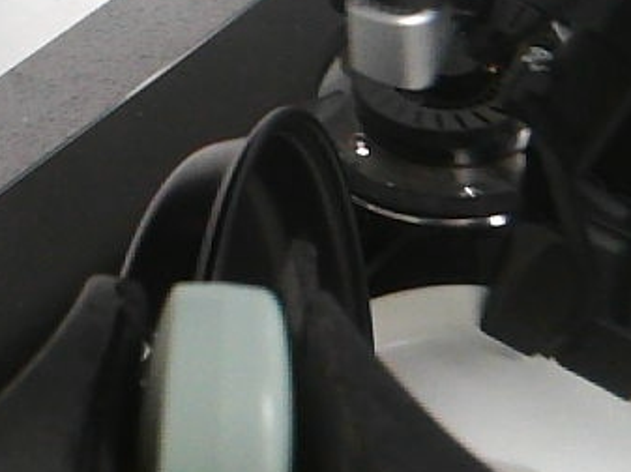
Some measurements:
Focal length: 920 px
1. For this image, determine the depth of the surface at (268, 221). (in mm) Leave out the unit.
236
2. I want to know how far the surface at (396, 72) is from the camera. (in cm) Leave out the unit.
24.4
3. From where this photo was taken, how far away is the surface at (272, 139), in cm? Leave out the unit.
22.0
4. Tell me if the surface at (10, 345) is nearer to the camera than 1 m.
Yes
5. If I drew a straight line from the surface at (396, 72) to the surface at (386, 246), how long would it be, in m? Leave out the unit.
0.226
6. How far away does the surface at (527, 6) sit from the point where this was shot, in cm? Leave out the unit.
23.9
